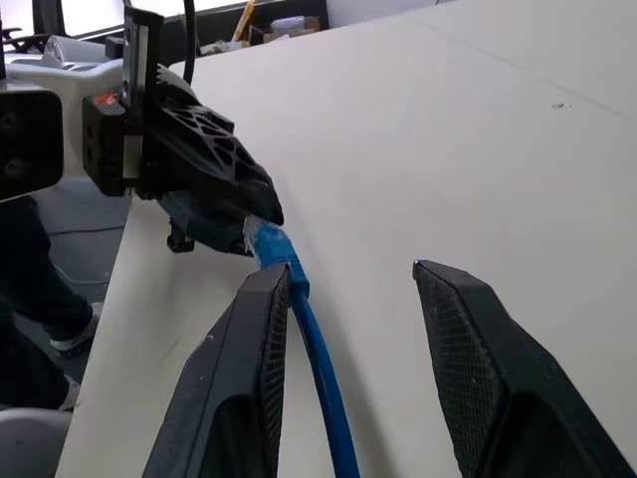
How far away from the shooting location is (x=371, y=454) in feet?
0.468

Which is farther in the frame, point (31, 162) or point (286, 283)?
point (31, 162)

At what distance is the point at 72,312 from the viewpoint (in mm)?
1036

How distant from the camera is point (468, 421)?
0.068 metres

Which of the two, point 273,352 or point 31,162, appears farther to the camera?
point 31,162

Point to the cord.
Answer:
[318, 368]

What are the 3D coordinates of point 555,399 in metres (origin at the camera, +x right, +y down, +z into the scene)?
(0.035, 0.023, 0.056)

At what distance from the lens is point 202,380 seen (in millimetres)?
61

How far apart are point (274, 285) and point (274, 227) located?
60 millimetres

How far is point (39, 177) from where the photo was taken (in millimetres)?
157

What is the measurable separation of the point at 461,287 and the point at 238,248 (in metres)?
0.094

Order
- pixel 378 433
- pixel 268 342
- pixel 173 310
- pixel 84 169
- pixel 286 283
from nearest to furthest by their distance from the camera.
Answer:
1. pixel 268 342
2. pixel 286 283
3. pixel 378 433
4. pixel 84 169
5. pixel 173 310

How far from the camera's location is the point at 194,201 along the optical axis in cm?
15.6

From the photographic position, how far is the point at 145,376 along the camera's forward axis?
0.184 m

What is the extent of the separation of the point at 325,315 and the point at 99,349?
0.117 meters

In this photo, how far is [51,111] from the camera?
150 millimetres

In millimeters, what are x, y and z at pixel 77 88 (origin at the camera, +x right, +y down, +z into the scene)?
(-101, -65, 165)

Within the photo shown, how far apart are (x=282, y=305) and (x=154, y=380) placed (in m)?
0.133
